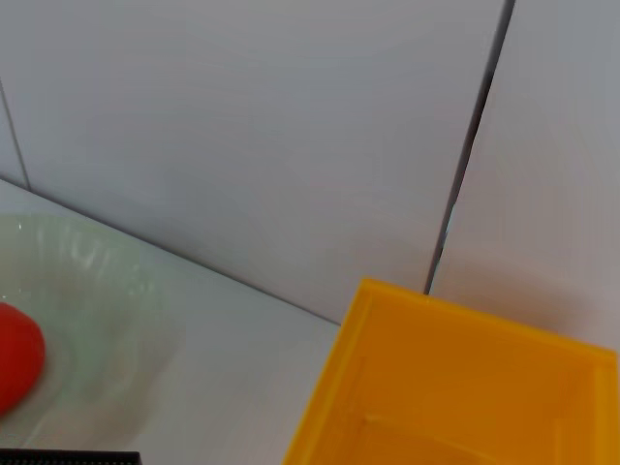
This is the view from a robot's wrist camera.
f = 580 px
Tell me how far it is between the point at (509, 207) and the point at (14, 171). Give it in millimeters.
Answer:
462
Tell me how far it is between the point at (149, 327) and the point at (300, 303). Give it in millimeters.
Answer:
120
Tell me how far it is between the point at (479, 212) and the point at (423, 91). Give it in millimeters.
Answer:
83
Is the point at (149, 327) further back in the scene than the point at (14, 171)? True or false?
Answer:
false
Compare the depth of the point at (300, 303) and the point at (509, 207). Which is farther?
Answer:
point at (300, 303)
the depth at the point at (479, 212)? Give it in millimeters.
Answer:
358
